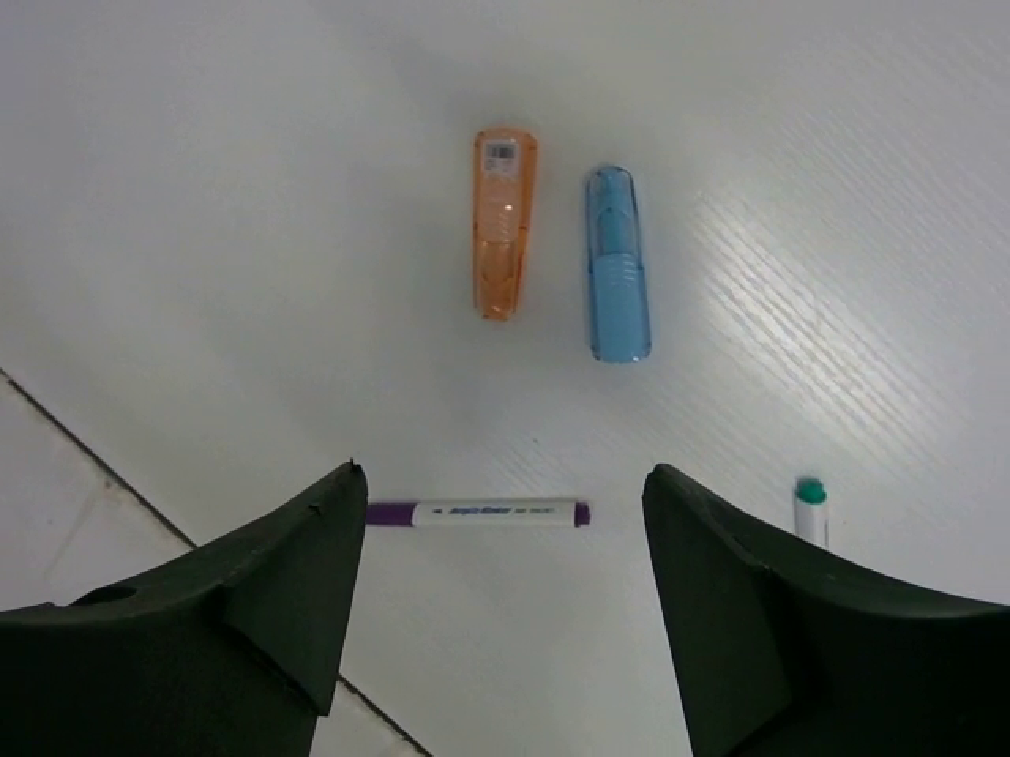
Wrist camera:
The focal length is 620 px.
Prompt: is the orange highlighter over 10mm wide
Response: Yep.

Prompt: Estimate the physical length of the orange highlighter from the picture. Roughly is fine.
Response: 84mm.

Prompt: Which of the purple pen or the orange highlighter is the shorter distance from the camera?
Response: The orange highlighter.

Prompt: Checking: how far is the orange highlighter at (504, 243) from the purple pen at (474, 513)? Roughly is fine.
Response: 139mm.

